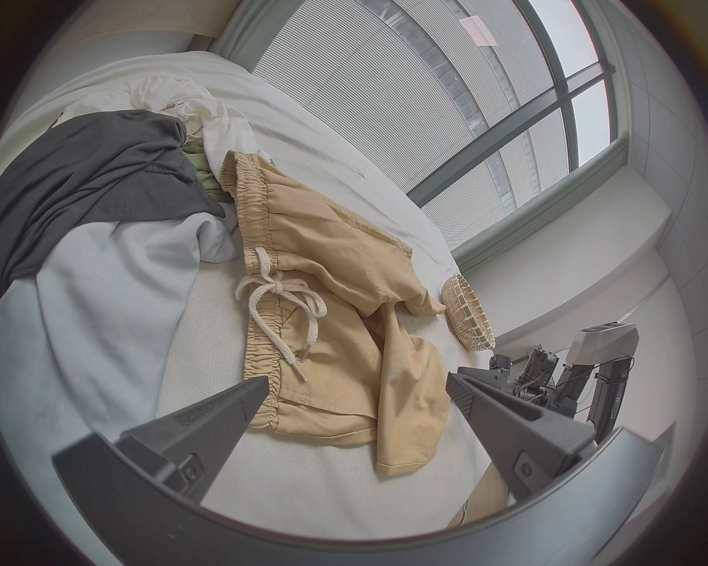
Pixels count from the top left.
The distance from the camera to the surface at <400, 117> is thirty-six inches.
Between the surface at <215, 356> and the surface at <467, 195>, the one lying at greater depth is the surface at <467, 195>.
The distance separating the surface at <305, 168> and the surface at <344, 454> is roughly nineteen inches.
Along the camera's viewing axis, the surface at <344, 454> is six inches out.
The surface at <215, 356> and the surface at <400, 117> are fifty-five inches apart.
